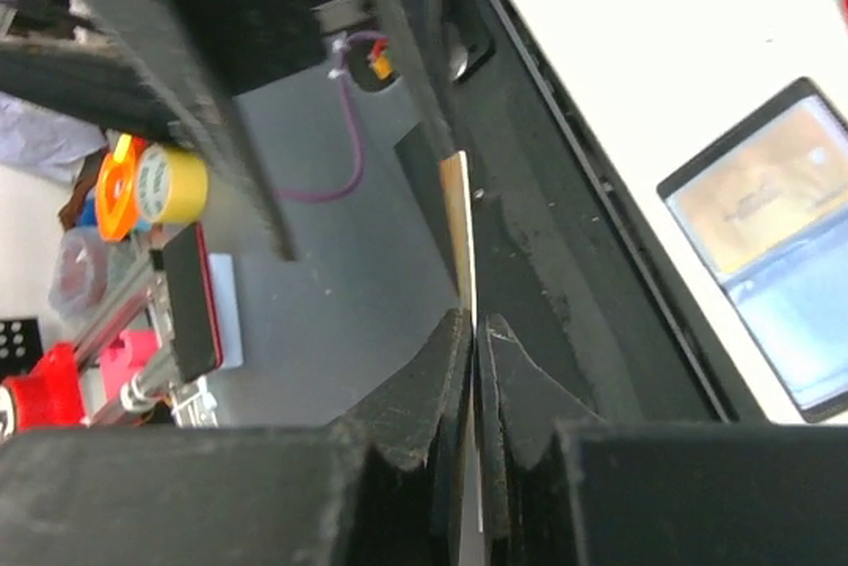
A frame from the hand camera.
| the gold card at [790, 176] actual length | 3.5 inches |
| gripper opening for the gold card at [790, 176] | 2.3 inches |
